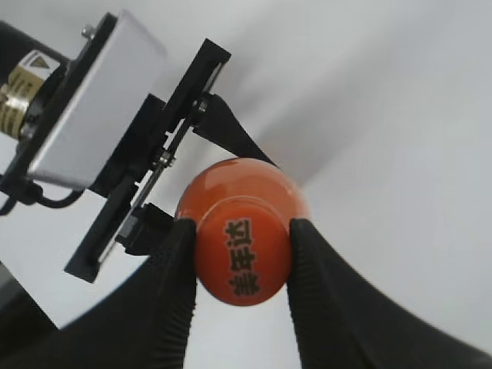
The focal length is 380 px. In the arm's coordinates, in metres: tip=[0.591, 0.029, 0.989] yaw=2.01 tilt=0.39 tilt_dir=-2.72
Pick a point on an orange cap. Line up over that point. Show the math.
Orange cap: pixel (244, 262)
Going straight down, the gripper lands at: (244, 249)
Error right in the image ≈ 0.000 m
Error up in the image ≈ 0.001 m
Image right, in the arm's axes = (cos(yaw), sin(yaw)) = (cos(2.01), sin(2.01)) = (-0.425, 0.905)
Image up, in the arm's axes = (-sin(yaw), cos(yaw)) = (-0.905, -0.425)
Move = error right × image right + error up × image up = 0.000 × (-0.425, 0.905) + 0.001 × (-0.905, -0.425) = (-0.001, 0.000) m
New position = tip + move = (0.591, 0.029) + (-0.001, 0.000) = (0.590, 0.029) m
Length of the move = √((-0.001)² + 0.000²) = 0.001 m
Already lined up (within 0.02 m)? 0.001 < 0.02, so yes
